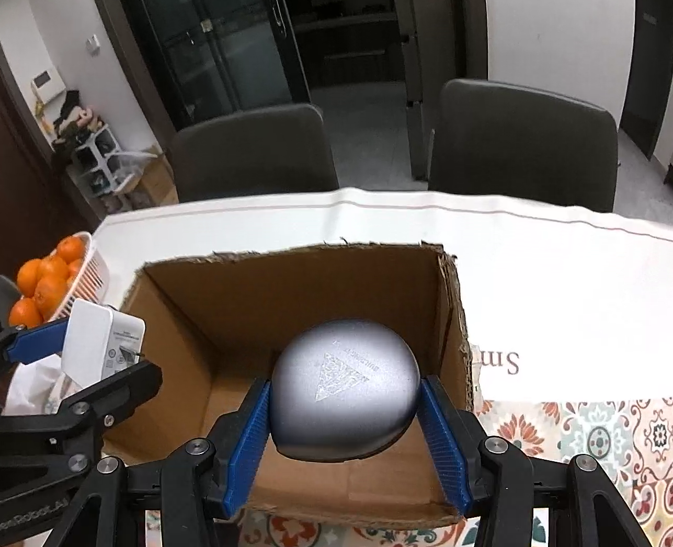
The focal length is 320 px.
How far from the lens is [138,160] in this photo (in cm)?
141.5

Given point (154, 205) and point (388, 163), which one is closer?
point (154, 205)

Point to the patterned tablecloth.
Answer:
[654, 437]

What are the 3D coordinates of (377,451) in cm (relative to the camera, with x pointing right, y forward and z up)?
(1.4, 9.5, -5.9)

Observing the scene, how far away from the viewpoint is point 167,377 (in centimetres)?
24.0

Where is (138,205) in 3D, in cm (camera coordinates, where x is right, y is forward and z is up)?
(-112.5, 156.3, 40.7)

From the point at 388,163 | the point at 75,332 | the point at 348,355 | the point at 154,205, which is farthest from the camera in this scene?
the point at 388,163

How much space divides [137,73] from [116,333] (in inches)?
66.30

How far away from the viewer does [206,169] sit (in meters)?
0.597

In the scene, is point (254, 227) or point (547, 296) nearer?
point (547, 296)

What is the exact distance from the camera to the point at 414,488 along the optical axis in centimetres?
21.3

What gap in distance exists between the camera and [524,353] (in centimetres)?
27.2

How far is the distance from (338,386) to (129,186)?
178.6 cm

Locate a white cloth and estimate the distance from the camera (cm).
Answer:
(549, 275), 32.1 cm

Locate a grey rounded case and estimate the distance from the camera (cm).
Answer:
(345, 390), 9.9 cm

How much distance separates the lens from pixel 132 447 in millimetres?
183

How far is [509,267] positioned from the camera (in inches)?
13.38

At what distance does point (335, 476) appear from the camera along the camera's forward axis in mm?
233

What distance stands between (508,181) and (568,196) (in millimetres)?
129

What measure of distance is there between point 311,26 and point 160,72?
178.4 centimetres
